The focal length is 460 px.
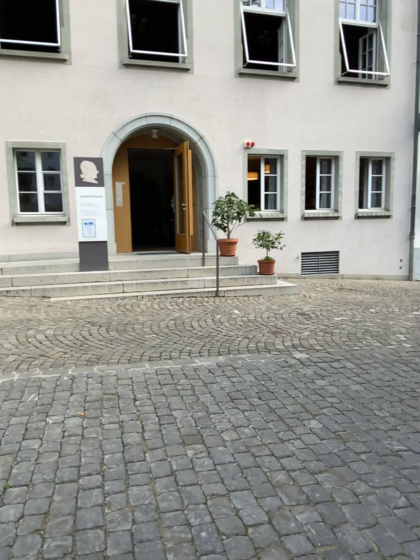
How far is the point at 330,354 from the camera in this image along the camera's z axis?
5.00 m

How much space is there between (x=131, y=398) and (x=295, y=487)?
1636 millimetres

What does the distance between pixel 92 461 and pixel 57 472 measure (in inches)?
7.8

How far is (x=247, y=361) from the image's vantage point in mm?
4738

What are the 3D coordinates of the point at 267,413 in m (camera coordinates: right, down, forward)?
(0.41, 0.98, 3.37)

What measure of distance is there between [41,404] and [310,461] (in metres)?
2.01

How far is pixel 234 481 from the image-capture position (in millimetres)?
2453

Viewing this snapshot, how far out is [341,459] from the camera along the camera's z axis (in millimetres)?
2699

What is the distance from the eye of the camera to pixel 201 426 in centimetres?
313

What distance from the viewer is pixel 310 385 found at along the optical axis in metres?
4.03

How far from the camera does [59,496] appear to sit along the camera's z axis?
2.30 m

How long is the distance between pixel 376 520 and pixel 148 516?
106 cm

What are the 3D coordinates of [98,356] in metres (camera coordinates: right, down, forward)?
(-1.14, 0.80, 4.72)

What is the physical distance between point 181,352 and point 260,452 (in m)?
2.31

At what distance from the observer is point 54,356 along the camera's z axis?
4664 millimetres

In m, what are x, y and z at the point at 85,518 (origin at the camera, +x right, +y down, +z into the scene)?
(-0.58, 1.11, 2.14)

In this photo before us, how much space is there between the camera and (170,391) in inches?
150
